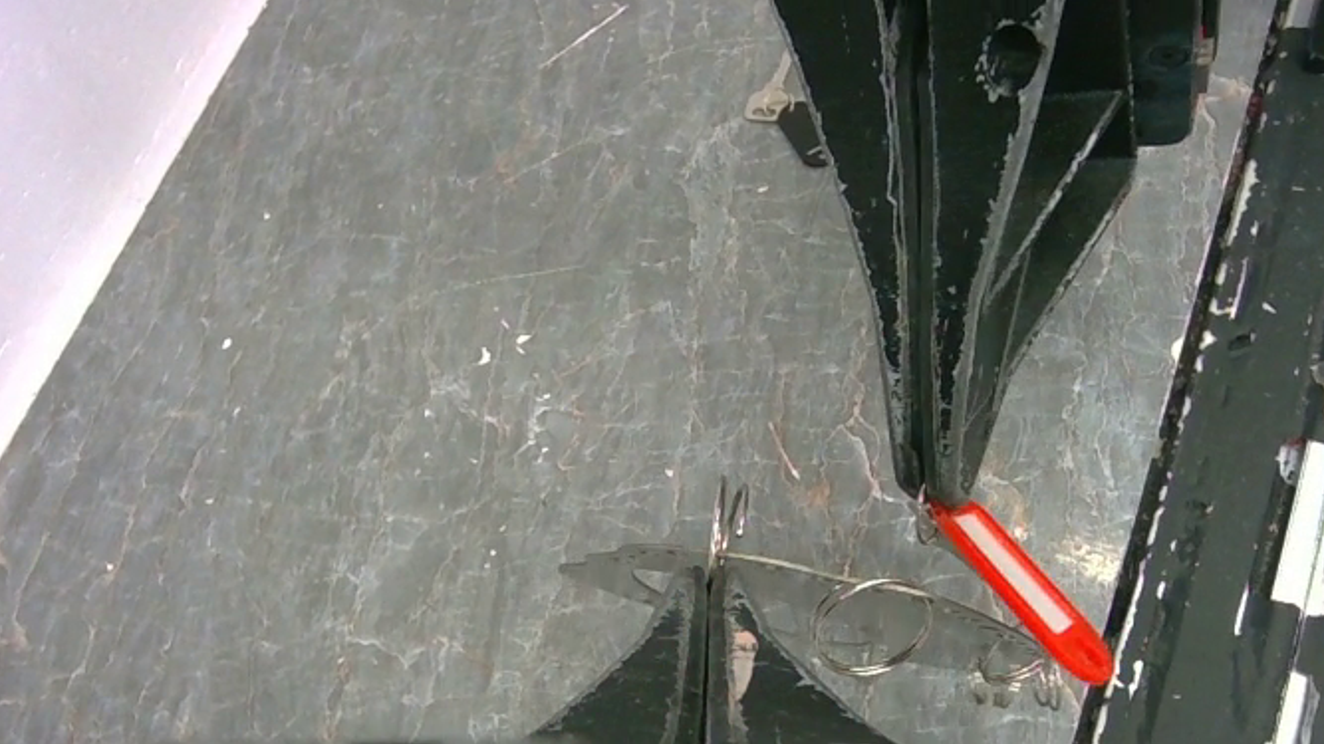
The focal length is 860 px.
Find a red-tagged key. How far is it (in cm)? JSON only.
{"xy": [971, 532], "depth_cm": 16.9}
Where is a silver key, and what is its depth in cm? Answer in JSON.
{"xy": [767, 102], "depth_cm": 49.1}
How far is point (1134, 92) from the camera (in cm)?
15.6
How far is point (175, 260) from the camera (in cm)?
60.4
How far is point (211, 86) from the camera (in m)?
0.661
